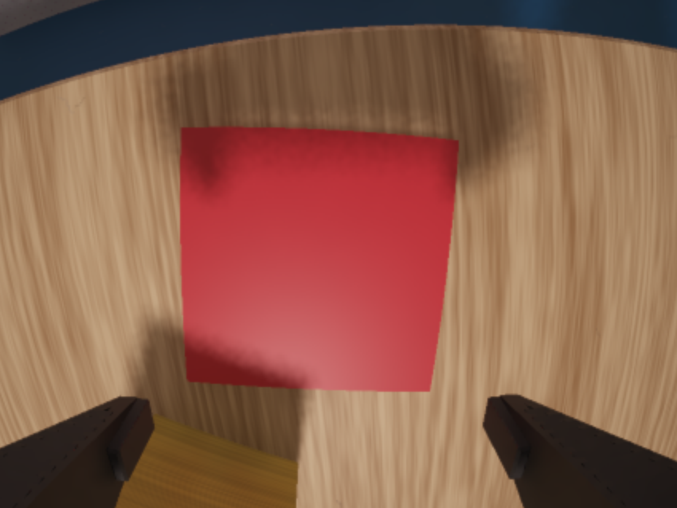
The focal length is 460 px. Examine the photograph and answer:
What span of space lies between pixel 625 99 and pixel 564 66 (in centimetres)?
2.7

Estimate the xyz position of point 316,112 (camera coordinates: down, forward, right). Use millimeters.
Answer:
(-41, 129, -6)

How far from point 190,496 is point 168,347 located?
0.162 ft

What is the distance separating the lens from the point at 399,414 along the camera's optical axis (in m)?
0.15

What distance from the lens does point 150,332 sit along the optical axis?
140mm

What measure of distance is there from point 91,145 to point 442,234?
11.2cm

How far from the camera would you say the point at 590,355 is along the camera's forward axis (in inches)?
5.90

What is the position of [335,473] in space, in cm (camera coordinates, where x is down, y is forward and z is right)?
(8.1, 15.5, -0.1)

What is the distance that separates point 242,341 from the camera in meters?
0.14

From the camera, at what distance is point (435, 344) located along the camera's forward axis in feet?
0.47

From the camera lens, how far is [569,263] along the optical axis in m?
0.14

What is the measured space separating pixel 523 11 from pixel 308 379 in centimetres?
91.8

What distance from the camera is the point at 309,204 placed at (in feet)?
0.43

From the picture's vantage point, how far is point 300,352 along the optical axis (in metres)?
0.14
